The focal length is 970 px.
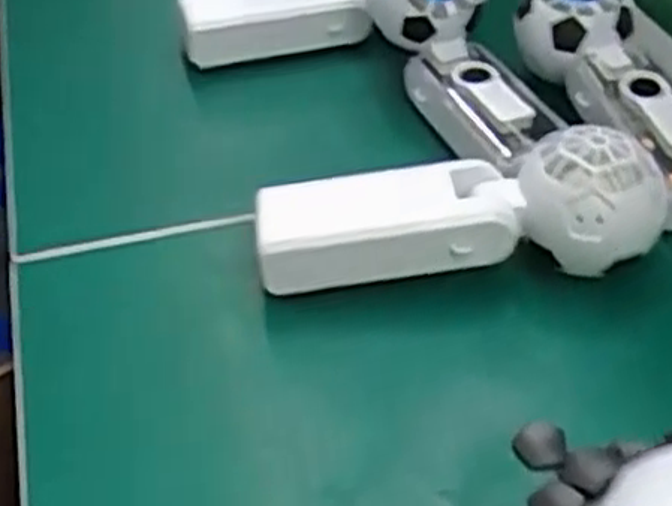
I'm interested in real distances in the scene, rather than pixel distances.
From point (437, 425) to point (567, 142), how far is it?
13.1 centimetres

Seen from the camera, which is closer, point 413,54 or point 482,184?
point 482,184

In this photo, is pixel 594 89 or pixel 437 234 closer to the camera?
pixel 437 234

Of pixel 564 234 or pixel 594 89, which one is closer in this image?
pixel 564 234

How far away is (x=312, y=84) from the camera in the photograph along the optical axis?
567 millimetres

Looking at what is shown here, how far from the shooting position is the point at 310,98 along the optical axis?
576 millimetres

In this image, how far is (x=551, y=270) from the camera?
416mm

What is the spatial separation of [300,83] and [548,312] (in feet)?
0.764

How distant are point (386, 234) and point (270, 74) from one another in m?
0.202

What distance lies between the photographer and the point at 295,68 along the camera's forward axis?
22.24 inches

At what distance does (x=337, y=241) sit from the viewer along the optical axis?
394mm

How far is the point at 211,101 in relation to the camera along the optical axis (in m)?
0.597

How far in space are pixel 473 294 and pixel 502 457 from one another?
0.084 meters

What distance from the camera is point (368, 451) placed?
1.164 ft

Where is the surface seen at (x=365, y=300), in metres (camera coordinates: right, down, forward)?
(0.013, 0.020, 0.413)

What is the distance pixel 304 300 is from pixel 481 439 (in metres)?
0.101

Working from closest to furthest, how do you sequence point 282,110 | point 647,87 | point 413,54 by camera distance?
point 647,87 < point 413,54 < point 282,110

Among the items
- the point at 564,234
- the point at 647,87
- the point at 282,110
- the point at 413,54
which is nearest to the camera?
the point at 564,234

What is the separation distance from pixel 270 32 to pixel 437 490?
31.1 cm

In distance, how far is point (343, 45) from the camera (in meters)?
0.574

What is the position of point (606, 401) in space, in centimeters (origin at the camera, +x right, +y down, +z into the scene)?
(11.1, 6.1, 39.3)

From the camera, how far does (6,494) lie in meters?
0.904

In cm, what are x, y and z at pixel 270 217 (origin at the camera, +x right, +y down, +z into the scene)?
(-2.7, -1.5, 40.0)
